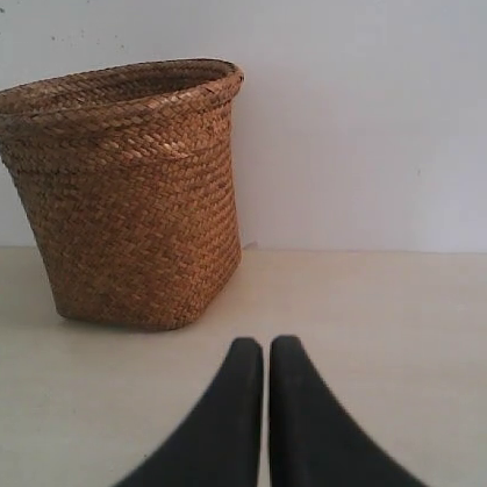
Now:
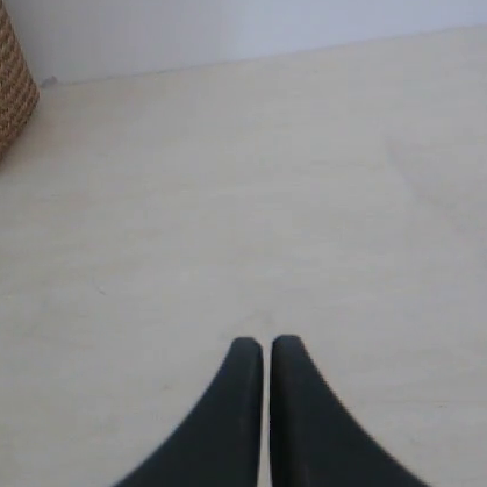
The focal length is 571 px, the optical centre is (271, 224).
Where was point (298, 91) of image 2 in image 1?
[486, 293]
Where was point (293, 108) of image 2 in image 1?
[480, 311]
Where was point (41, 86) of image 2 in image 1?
[243, 248]
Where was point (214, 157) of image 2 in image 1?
[395, 348]
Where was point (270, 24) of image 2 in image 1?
[462, 224]
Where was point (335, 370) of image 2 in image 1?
out of view
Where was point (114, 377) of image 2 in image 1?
out of view
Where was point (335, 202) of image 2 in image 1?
out of view
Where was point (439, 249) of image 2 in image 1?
out of view
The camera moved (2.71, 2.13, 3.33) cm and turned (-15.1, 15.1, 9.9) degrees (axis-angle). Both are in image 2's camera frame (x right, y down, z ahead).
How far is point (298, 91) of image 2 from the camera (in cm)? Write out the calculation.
Match in image 1: (486, 293)
Lens distortion: small
Corrected for the turn = (486, 293) rotated by (15.1, -15.1, -9.9) degrees = (323, 118)
Disparity in y = 118 - 91 = 27 px
Pixels from centre = 118 - 224 = -106 px
Depth = (focal length * move down - pixels from centre * move ahead) / disparity = (571 * 2.13 - (-106) * 3.33) / 27 = (1216.23 - (-352.98)) / 27 = 1569.21 / 27 = 58.1 cm
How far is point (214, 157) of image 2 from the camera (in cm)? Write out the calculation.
Match in image 1: (395, 348)
Lens distortion: small
Corrected for the turn = (395, 348) rotated by (15.1, -15.1, -9.9) degrees = (247, 185)
Disparity in x = 247 - 214 = 33 px
Pixels from centre = 247 - 271 = -24 px
Depth = (focal length * move right - pixels from centre * move ahead) / disparity = (571 * 2.71 - (-24) * 3.33) / 33 = (1547.41 - (-79.92)) / 33 = 1627.33 / 33 = 49.3 cm
